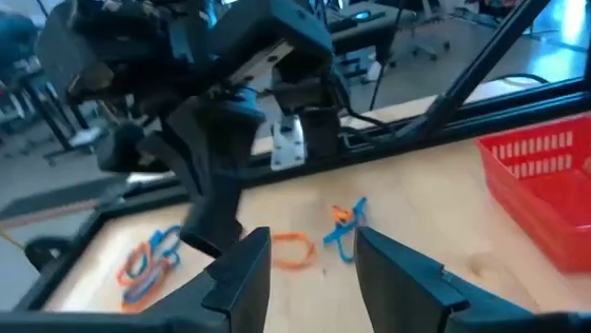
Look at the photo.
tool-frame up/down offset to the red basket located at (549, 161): Down 38 millimetres.
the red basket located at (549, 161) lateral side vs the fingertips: Right.
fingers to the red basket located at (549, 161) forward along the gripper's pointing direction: 240 millimetres.
